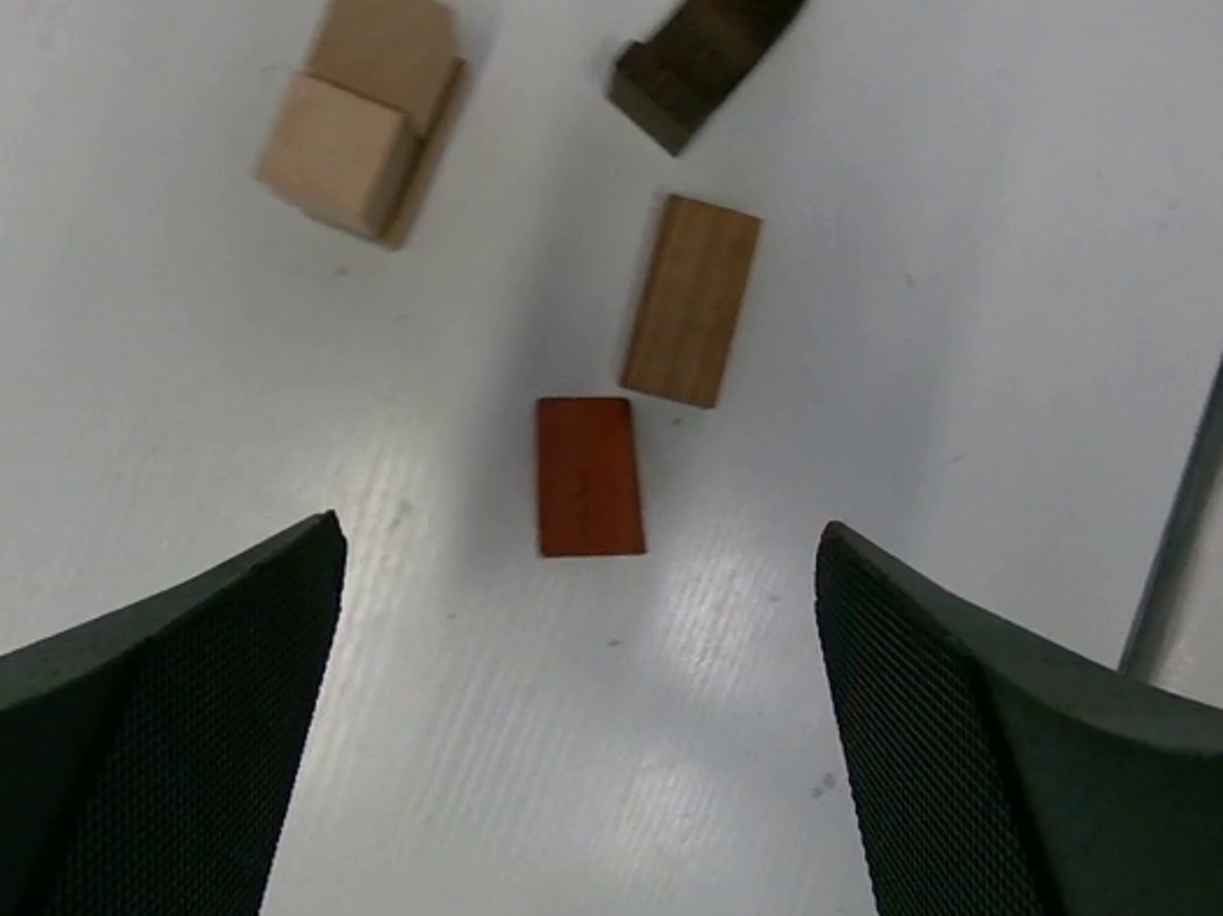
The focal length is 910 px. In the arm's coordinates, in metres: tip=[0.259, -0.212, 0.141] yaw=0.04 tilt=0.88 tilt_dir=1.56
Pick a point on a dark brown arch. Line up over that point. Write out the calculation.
Dark brown arch: pixel (712, 29)
Where the gripper would land: (570, 490)
Error right in the picture ≈ 0.040 m
Error up in the picture ≈ 0.136 m
Picture right, in the arm's axes = (cos(yaw), sin(yaw)) = (cos(0.04), sin(0.04)) = (0.999, 0.040)
Picture up, in the arm's axes = (-sin(yaw), cos(yaw)) = (-0.040, 0.999)
Move = error right * picture right + error up * picture up = 0.040 * (0.999, 0.040) + 0.136 * (-0.040, 0.999) = (0.035, 0.137) m
Target = tip + move = (0.259, -0.212) + (0.035, 0.137) = (0.294, -0.075) m
Length of the move = sqrt(0.035^2 + 0.137^2) = 0.141 m
Lined up to begin with (within 0.02 m)? 0.141 >= 0.02, so no
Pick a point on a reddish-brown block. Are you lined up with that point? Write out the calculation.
Reddish-brown block: pixel (587, 475)
Where the gripper would land: (570, 490)
Error right in the picture ≈ 0.004 m
Error up in the picture ≈ 0.004 m
Picture right, in the arm's axes = (cos(yaw), sin(yaw)) = (cos(0.04), sin(0.04)) = (0.999, 0.040)
Picture up, in the arm's axes = (-sin(yaw), cos(yaw)) = (-0.040, 0.999)
Move = error right * picture right + error up * picture up = 0.004 * (0.999, 0.040) + 0.004 * (-0.040, 0.999) = (0.004, 0.004) m
Target = tip + move = (0.259, -0.212) + (0.004, 0.004) = (0.263, -0.208) m
Length of the move = sqrt(0.004^2 + 0.004^2) = 0.006 m
Lined up (within 0.02 m)? 0.006 < 0.02, so yes
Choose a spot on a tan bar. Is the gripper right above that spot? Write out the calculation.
Tan bar: pixel (689, 298)
Where the gripper would land: (570, 490)
Error right in the picture ≈ 0.034 m
Error up in the picture ≈ 0.057 m
Picture right, in the arm's axes = (cos(yaw), sin(yaw)) = (cos(0.04), sin(0.04)) = (0.999, 0.040)
Picture up, in the arm's axes = (-sin(yaw), cos(yaw)) = (-0.040, 0.999)
Move = error right * picture right + error up * picture up = 0.034 * (0.999, 0.040) + 0.057 * (-0.040, 0.999) = (0.032, 0.058) m
Target = tip + move = (0.259, -0.212) + (0.032, 0.058) = (0.291, -0.154) m
Length of the move = sqrt(0.032^2 + 0.058^2) = 0.066 m
Lined up (within 0.02 m)? 0.066 >= 0.02, so no
